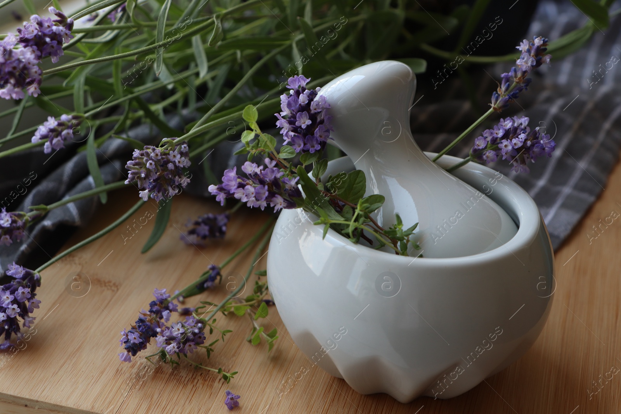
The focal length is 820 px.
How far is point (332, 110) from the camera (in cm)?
31.0
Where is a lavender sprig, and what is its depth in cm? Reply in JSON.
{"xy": [509, 87], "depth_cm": 33.0}
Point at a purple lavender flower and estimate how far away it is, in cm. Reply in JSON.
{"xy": [258, 186], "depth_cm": 28.6}
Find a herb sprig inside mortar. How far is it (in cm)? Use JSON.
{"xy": [287, 175], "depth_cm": 29.6}
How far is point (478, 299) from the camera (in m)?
0.286
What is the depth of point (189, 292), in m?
0.389
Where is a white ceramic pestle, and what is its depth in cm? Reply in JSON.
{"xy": [408, 167], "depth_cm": 32.1}
